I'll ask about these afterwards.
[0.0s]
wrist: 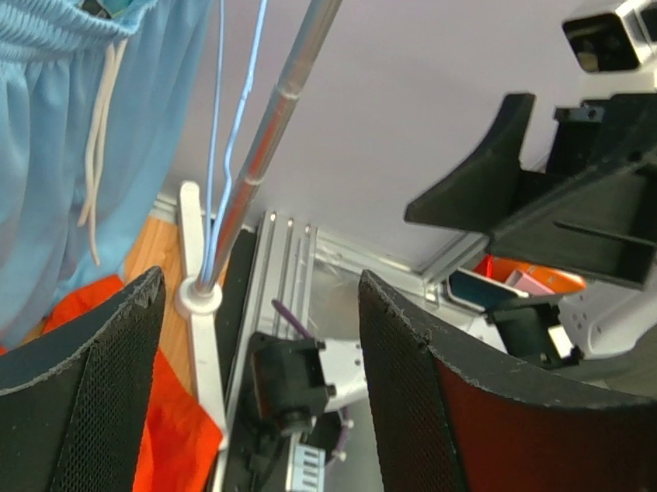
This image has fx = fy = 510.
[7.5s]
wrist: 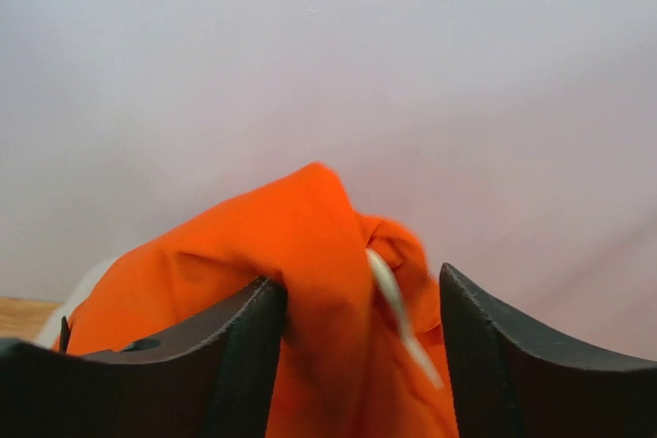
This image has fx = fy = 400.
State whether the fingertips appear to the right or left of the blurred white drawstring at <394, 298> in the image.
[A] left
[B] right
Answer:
[A]
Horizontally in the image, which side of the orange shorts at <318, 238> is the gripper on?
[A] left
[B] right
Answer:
[B]
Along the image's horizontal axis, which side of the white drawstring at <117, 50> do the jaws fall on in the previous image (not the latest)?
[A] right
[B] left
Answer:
[A]
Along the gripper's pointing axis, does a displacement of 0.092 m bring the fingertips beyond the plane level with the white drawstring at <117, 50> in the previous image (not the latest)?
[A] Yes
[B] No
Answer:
[B]
